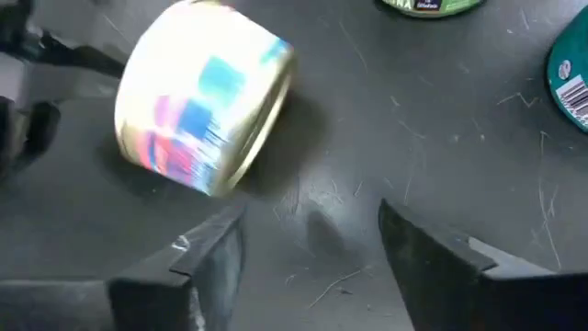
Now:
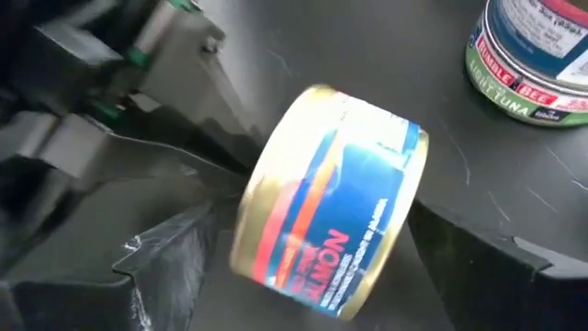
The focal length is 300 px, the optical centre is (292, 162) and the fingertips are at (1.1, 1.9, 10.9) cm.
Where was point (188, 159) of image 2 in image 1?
[102, 79]
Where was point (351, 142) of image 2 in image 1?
[214, 54]
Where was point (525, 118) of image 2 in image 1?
[413, 12]
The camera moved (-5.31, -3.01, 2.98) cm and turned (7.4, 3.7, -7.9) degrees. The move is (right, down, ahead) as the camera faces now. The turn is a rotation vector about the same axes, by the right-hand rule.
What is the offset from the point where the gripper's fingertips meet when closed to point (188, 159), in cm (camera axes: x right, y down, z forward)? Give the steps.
Same point in image 1: (102, 79)
Lens distortion: small
Without the rotation = (102, 79) rotated by (-7.4, -3.7, 7.9) degrees = (92, 90)
Disparity in x = 92 − 188 = -96 px
Pixels from centre = 92 − 292 = -200 px
Depth = (focal length × move right − pixels from centre × move ahead) ÷ disparity = (300 × (-5.31) − (-200) × 2.98) ÷ (-96) = (-1593 − (-596)) ÷ (-96) = -997 ÷ (-96) = 10.4 cm
Right of the camera = (x − centre x) × depth ÷ focal length = (188 − 292) × 10.4 ÷ 300 = -3.6 cm
Down from the camera = (y − centre y) × depth ÷ focal length = (159 − 162) × 10.4 ÷ 300 = -0.1 cm
From the fingertips = (right, down, depth) − fingertips = (-3.6, -0.1, 10.4) − (1.1, 1.9, 10.9) = (-4.7, -2.0, -0.5) cm
Between the fingers? no
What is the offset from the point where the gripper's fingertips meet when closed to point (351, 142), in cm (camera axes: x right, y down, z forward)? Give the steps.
Same point in image 1: (214, 54)
Lens distortion: small
Without the rotation = (214, 54) rotated by (-7.4, -3.7, 7.9) degrees = (209, 84)
Disparity in x = 209 − 351 = -142 px
Pixels from centre = 209 − 292 = -83 px
Depth = (focal length × move right − pixels from centre × move ahead) ÷ disparity = (300 × (-5.31) − (-83) × 2.98) ÷ (-142) = (-1593 − (-247.34)) ÷ (-142) = -1345.66 ÷ (-142) = 9.5 cm
Right of the camera = (x − centre x) × depth ÷ focal length = (351 − 292) × 9.5 ÷ 300 = 1.9 cm
Down from the camera = (y − centre y) × depth ÷ focal length = (142 − 162) × 9.5 ÷ 300 = -0.6 cm
From the fingertips = (right, down, depth) − fingertips = (1.9, -0.6, 9.5) − (1.1, 1.9, 10.9) = (0.8, -2.5, -1.4) cm
Between the fingers? no
